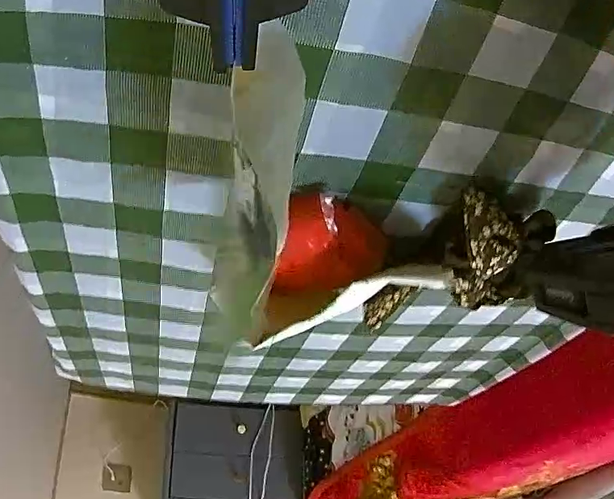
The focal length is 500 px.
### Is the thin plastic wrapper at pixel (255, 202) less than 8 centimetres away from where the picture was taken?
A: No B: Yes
A

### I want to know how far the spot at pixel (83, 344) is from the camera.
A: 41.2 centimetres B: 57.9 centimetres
A

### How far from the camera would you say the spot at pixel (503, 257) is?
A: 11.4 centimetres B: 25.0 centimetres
B

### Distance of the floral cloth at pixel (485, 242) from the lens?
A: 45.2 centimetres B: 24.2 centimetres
B

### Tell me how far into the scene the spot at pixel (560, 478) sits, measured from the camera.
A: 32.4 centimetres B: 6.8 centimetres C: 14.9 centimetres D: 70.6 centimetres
D

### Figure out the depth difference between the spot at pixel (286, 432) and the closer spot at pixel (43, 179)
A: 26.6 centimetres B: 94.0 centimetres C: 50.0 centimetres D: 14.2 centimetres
B

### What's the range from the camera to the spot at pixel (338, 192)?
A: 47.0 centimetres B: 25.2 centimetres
B

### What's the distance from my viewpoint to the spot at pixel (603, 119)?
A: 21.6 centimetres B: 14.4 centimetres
A

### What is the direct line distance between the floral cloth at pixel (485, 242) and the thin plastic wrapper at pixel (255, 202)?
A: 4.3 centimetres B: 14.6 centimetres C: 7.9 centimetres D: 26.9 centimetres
B

